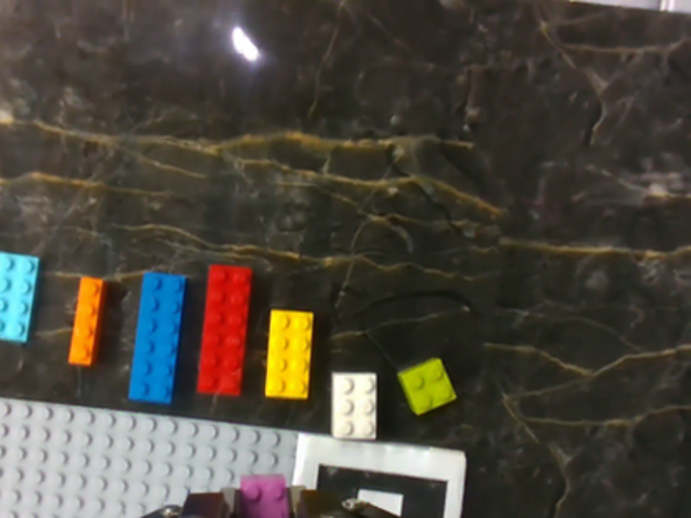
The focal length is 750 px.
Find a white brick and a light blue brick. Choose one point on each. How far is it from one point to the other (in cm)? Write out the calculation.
White brick: at (354, 406), depth ≈ 28.6 cm
Light blue brick: at (14, 299), depth ≈ 29.0 cm
Gap in the image plane ≈ 13.7 cm
Depth gap = 29.0 − 28.6 = 0.4 cm
Total distance = √(gap in the image plane² + depth gap²) = √(13.7² + 0.4²) = 13.7 cm
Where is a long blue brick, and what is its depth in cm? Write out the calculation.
Location: (159, 340)
Opposite edges: (150, 401), (165, 275)
Size in the image = √((165 − 150)² + (401 − 275)²) = 127 px
Real size ≈ 4.8 cm
Distance = focal length × real size ÷ size in the image = 750 × 4.8 ÷ 127 = 28.3 cm
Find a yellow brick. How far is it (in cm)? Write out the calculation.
Location: (291, 355)
Opposite edges: (286, 397), (292, 311)
Size in the image = √((292 − 286)² + (397 − 311)²) = 86 px
Real size ≈ 3.3 cm
Distance = focal length × real size ÷ size in the image = 750 × 3.3 ÷ 86 = 28.8 cm
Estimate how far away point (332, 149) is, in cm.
29.8
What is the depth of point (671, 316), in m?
0.298
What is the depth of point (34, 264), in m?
0.291
